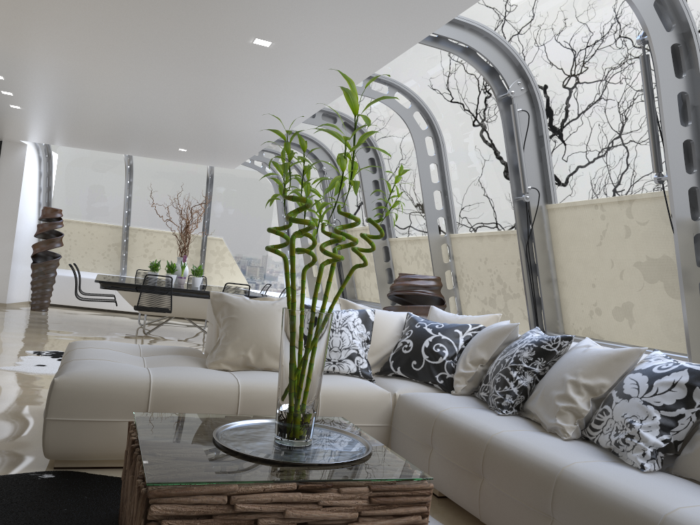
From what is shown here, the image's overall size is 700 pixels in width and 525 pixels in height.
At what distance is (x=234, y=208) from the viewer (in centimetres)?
1233

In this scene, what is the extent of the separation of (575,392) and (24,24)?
16.6 ft

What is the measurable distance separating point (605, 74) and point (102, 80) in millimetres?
4885

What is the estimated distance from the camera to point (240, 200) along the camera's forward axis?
12.3 metres

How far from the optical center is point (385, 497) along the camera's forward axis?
2.03 metres

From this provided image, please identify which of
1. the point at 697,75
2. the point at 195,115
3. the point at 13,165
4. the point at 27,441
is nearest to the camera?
the point at 27,441

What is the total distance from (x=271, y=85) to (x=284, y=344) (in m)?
4.15

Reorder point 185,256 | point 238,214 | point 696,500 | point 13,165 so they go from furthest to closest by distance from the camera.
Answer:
point 238,214 → point 13,165 → point 185,256 → point 696,500

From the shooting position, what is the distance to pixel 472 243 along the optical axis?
6.28 meters

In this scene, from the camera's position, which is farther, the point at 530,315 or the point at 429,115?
the point at 429,115

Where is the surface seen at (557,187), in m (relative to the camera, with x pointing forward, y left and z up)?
(5.09, -1.74, 0.63)

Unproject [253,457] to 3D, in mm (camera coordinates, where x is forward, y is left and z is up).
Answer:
(2110, 337, -679)

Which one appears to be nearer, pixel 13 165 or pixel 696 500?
pixel 696 500

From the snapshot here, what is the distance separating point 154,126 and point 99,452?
20.0ft

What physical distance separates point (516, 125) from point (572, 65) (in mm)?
622

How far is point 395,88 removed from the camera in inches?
253

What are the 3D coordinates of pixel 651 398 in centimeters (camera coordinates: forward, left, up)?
(241, -120, -54)

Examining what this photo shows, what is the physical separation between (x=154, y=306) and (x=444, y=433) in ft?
20.8

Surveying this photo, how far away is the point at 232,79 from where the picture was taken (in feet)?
19.2

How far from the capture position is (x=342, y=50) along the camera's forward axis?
482 cm

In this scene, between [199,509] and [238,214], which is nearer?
[199,509]

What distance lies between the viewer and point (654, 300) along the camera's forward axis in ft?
14.1

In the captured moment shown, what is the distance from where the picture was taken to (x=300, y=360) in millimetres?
2302
